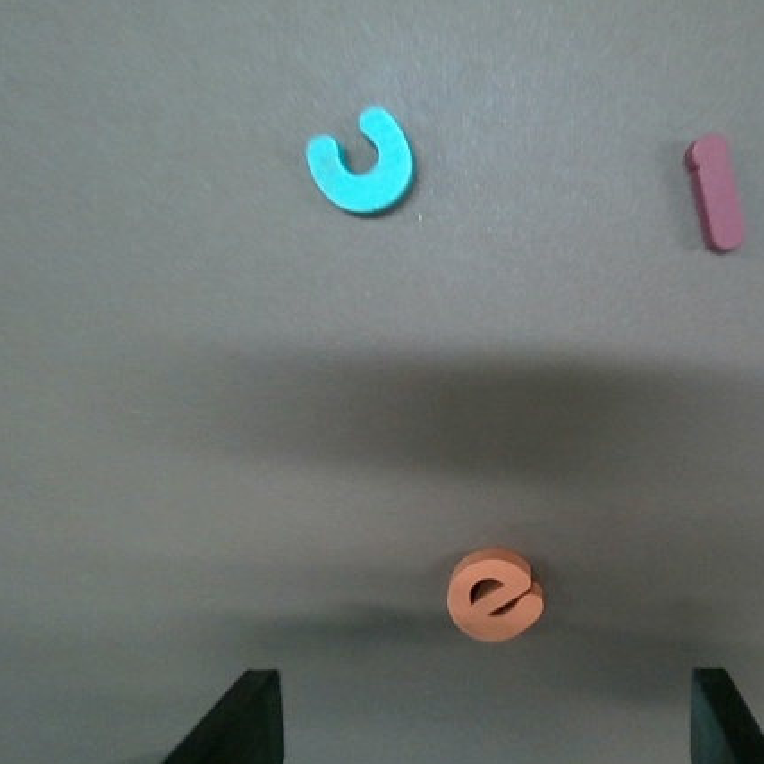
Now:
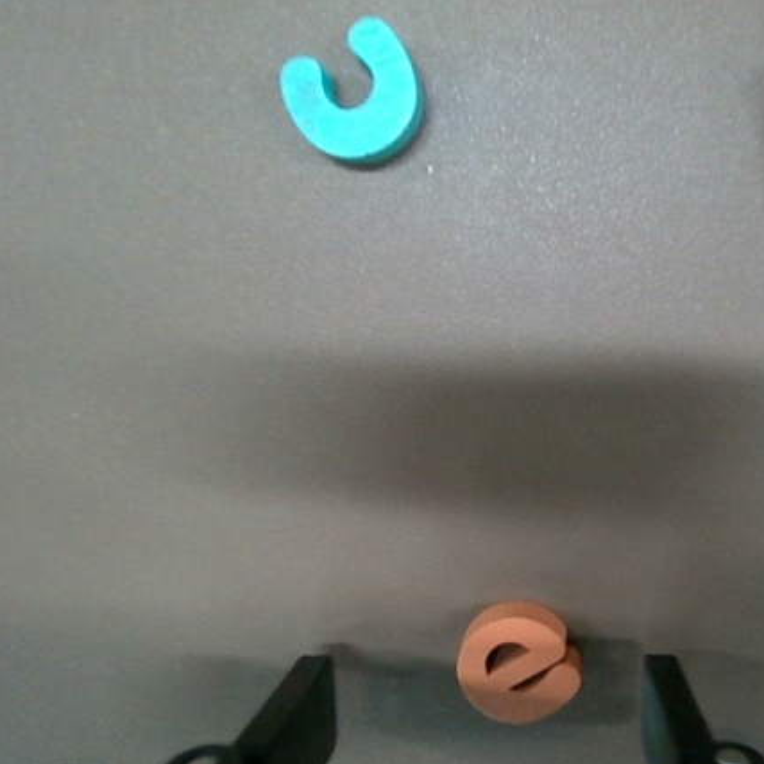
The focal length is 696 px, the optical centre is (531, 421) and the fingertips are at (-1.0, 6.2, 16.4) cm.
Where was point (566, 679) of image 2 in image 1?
[532, 604]
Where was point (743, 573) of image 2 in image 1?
[665, 522]
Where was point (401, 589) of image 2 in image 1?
[399, 542]
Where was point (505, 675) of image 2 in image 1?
[485, 604]
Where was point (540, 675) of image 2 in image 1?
[512, 603]
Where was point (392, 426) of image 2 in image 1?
[390, 413]
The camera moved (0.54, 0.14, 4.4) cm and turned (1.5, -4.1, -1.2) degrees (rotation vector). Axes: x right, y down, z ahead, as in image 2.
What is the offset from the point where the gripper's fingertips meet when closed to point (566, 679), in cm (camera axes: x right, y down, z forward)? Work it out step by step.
In image 1: (532, 604)
Lens distortion: small
Without the rotation = (532, 604) rotated by (-1.5, 4.1, 1.2) degrees = (578, 625)
Shift in y = 625 − 679 = -54 px
Pixels from centre = 625 − 421 = 204 px
Depth = (focal length × move down − pixels from centre × move ahead) ÷ shift = (696 × 0.14 − 204 × 4.4) ÷ (-54) = (97.44 − 897.6) ÷ (-54) = -800.16 ÷ (-54) = 14.8 cm
Right of the camera = (x − centre x) × depth ÷ focal length = (566 − 531) × 14.8 ÷ 696 = 0.7 cm
Down from the camera = (y − centre y) × depth ÷ focal length = (679 − 421) × 14.8 ÷ 696 = 5.5 cm
From the fingertips = (right, down, depth) − fingertips = (0.7, 5.5, 14.8) − (-1.0, 6.2, 16.4) = (1.7, -0.7, -1.6) cm
Is that point where the fingertips would close? yes
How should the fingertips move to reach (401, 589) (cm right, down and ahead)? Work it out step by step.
In image 1: (399, 542)
Lens distortion: small
Without the rotation = (399, 542) rotated by (-1.5, 4.1, 1.2) degrees = (447, 557)
Shift in x = 447 − 401 = 46 px
Pixels from centre = 447 − 531 = -84 px
Depth = (focal length × move right − pixels from centre × move ahead) ÷ shift = (696 × 0.54 − (-84) × 4.4) ÷ 46 = (375.84 − (-369.6)) ÷ 46 = 745.44 ÷ 46 = 16.2 cm
Right of the camera = (x − centre x) × depth ÷ focal length = (401 − 531) × 16.2 ÷ 696 = -3.0 cm
Down from the camera = (y − centre y) × depth ÷ focal length = (589 − 421) × 16.2 ÷ 696 = 3.9 cm
From the fingertips = (right, down, depth) − fingertips = (-3.0, 3.9, 16.2) − (-1.0, 6.2, 16.4) = (-2.0, -2.3, -0.2) cm
Is that point where the fingertips would close? no
